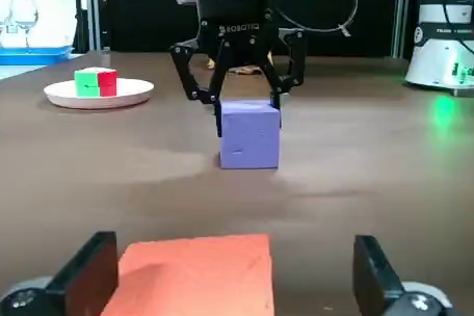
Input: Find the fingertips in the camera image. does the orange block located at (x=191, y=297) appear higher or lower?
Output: lower
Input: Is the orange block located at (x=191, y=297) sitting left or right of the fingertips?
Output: left
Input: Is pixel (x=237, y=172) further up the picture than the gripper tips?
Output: yes
